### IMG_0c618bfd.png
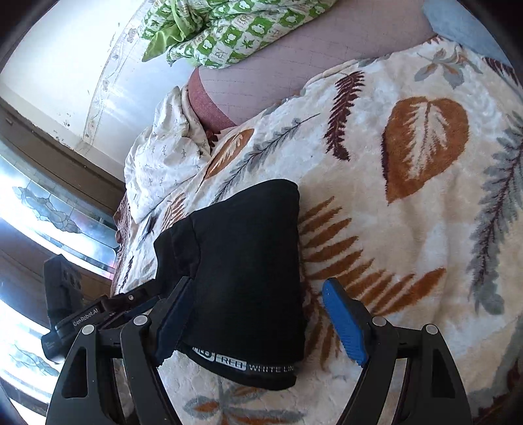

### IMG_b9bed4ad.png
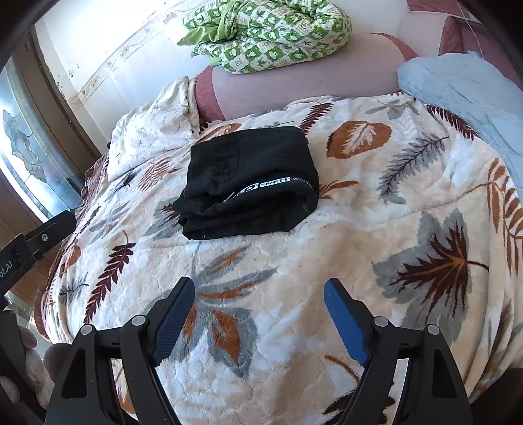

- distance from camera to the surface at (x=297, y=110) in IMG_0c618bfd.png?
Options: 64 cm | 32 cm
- 32 cm
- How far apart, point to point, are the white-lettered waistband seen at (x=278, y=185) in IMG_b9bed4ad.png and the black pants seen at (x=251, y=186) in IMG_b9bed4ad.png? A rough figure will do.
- 3 cm.
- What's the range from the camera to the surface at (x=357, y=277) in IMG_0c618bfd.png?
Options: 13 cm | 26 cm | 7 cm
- 13 cm
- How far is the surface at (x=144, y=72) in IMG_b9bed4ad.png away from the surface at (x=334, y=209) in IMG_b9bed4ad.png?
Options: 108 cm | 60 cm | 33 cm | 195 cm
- 108 cm
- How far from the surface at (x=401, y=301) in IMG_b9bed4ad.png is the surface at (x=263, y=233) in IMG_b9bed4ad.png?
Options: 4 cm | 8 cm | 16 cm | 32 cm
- 16 cm
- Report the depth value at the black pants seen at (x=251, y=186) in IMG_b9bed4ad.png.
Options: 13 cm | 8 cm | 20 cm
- 20 cm
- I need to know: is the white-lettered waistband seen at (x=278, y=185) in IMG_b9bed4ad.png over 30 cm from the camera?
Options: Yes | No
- No
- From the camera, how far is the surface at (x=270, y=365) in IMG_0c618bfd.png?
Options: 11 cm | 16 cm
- 11 cm
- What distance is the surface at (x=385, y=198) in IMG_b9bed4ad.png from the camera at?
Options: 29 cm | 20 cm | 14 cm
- 20 cm
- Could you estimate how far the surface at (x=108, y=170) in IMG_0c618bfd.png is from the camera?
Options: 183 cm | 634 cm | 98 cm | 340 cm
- 98 cm
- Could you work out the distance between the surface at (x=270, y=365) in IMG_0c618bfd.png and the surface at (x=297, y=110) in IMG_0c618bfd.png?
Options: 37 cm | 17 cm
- 37 cm
